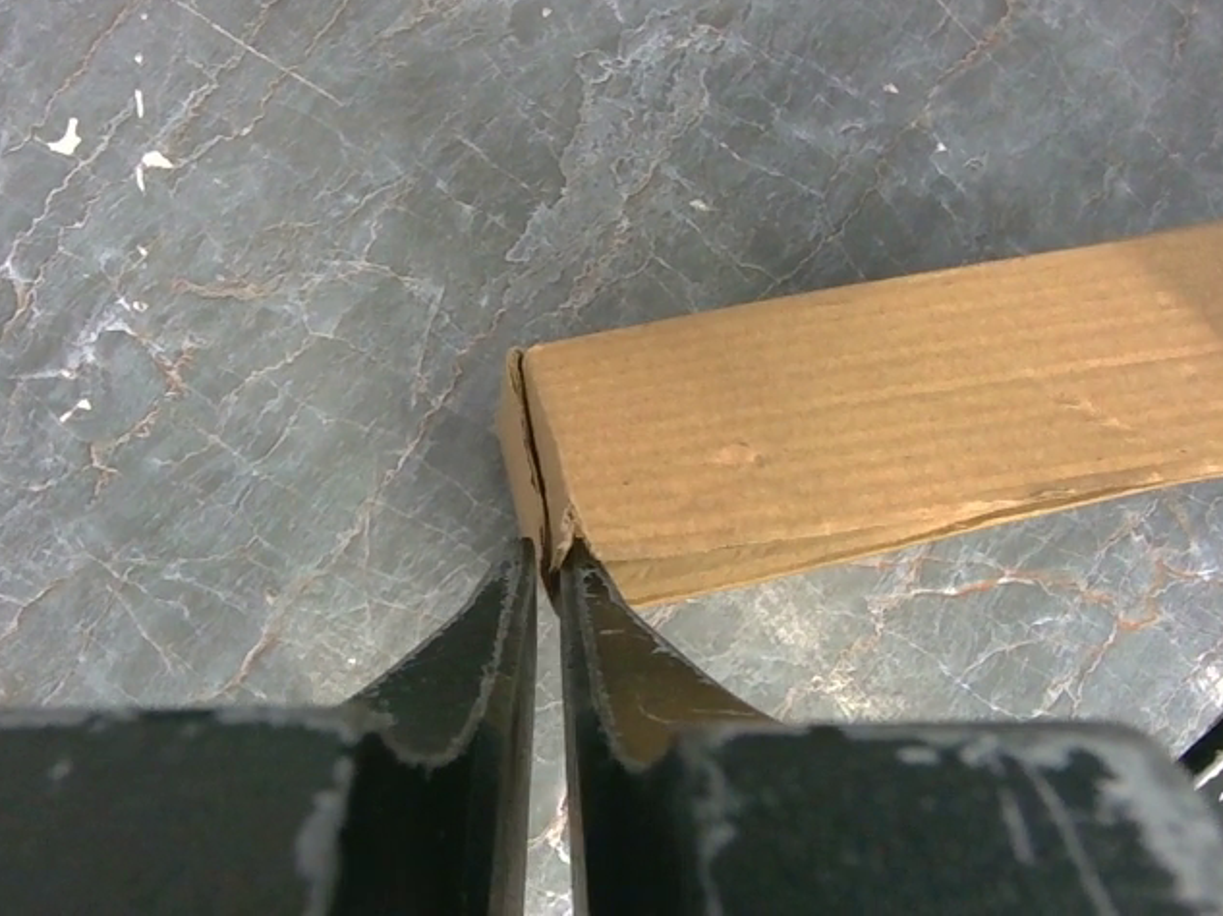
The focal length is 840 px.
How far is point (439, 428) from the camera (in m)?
0.240
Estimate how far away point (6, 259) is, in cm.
23.2
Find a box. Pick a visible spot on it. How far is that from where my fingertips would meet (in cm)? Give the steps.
Where the fingertips would meet: pixel (547, 559), depth: about 14.9 cm
Box: pixel (758, 441), depth: about 14.5 cm
Forward = object depth - fingertip depth = 14.5 - 14.9 = -0.4 cm
Right of the fingertips: about 3.7 cm
Down from the fingertips: about -2.1 cm
Total distance = sqrt(forward^2 + right^2 + down^2) = sqrt((-0.4)^2 + 3.7^2 + (-2.1)^2) = 4.3 cm
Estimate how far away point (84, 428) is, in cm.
23.1
